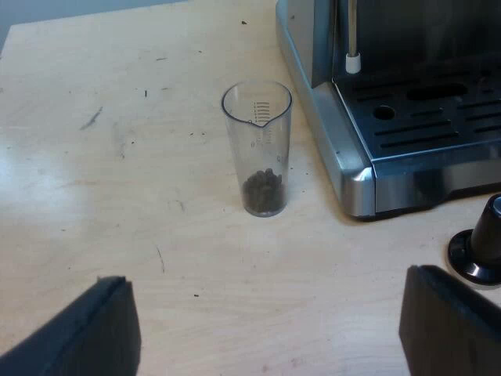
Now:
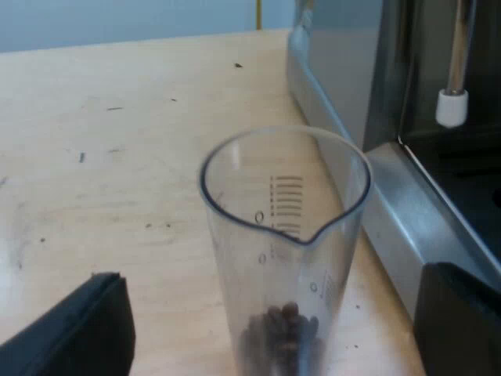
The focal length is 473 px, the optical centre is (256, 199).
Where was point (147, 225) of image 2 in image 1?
[190, 134]
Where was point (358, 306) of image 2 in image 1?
[307, 173]
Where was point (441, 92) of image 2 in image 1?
[347, 55]
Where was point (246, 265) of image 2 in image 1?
[241, 140]
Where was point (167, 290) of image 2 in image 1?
[205, 167]
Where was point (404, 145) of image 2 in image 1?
[334, 83]
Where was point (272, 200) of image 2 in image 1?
[255, 114]
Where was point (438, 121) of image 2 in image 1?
[347, 71]
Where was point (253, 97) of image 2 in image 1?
[254, 48]
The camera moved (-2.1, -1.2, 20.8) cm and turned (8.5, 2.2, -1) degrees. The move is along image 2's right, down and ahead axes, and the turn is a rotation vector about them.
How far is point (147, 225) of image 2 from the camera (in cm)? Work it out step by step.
Match in image 1: (190, 134)
Lens distortion: small
Corrected for the turn = (190, 134) rotated by (-8.5, -2.2, 1) degrees = (173, 203)
Disparity in x = 173 − 147 = 26 px
Pixels from centre = 173 − 256 = -83 px
Depth = (focal length × move right − pixels from centre × move ahead) ÷ disparity = (473 × (-2.1) − (-83) × 20.8) ÷ 26 = (-993.3 − (-1726.4)) ÷ 26 = 733.1 ÷ 26 = 28.2 cm
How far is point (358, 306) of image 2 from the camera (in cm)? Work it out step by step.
Match in image 1: (307, 173)
Lens distortion: small
Corrected for the turn = (307, 173) rotated by (-8.5, -2.2, 1) degrees = (289, 244)
Disparity in x = 289 − 358 = -69 px
Pixels from centre = 289 − 256 = 33 px
Depth = (focal length × move right − pixels from centre × move ahead) ÷ disparity = (473 × (-2.1) − 33 × 20.8) ÷ (-69) = (-993.3 − 686.4) ÷ (-69) = -1679.7 ÷ (-69) = 24.3 cm
